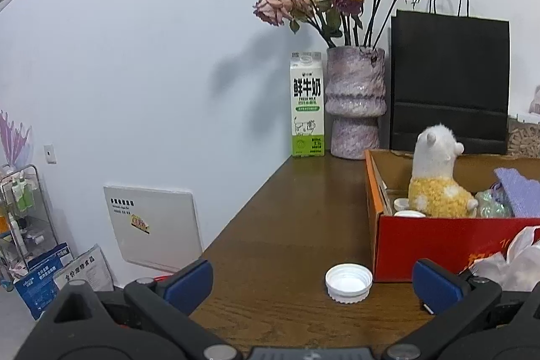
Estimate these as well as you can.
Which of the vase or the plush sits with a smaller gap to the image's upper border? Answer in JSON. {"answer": "the vase"}
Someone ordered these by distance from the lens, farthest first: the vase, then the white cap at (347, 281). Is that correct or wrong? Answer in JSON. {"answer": "correct"}
